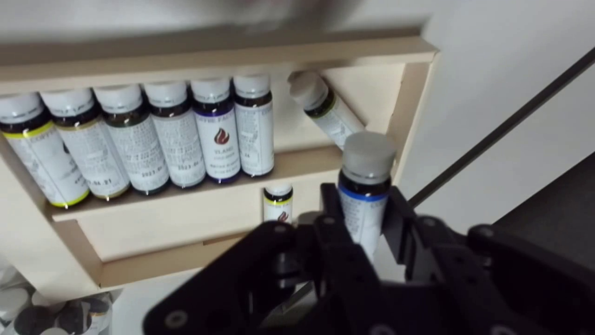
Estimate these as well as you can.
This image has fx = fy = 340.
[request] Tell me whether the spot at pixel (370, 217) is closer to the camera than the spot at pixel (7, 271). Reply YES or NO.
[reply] YES
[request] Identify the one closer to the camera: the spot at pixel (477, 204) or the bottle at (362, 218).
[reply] the bottle at (362, 218)
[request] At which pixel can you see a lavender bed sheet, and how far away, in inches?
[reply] I can't tell, because I don't see any lavender bed sheet.
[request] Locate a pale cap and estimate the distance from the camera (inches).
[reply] (370, 154), 5.8 in
